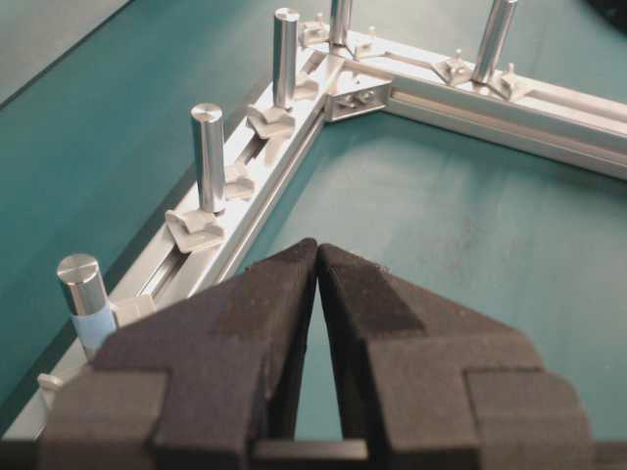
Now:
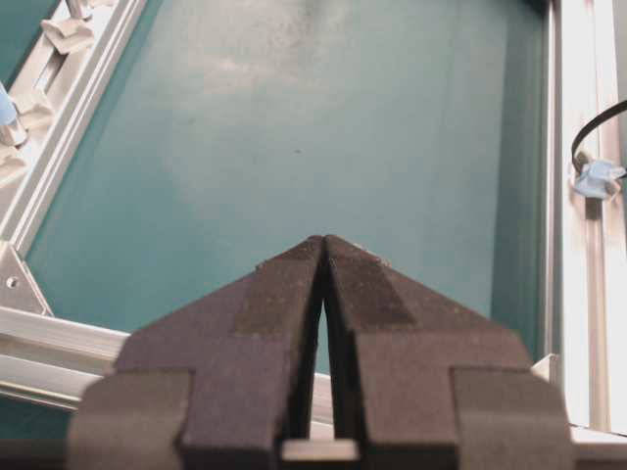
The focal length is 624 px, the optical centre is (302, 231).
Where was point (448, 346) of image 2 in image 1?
on the gripper
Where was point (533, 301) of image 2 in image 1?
out of view
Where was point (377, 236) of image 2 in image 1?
out of view
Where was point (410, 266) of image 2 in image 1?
out of view
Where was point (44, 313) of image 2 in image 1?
out of view
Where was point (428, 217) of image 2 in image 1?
out of view
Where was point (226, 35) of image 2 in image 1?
[372, 246]
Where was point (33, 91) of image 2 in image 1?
[140, 297]
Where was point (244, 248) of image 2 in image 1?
out of view
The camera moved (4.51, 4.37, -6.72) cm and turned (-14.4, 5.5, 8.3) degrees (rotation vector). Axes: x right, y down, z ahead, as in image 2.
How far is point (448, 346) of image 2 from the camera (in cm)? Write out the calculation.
Match in image 1: it moves with the camera, so can't triangulate
Estimated depth ≈ 7.5 cm
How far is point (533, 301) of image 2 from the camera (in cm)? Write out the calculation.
Match in image 1: out of view, so can't triangulate
Estimated depth ≈ 29.5 cm
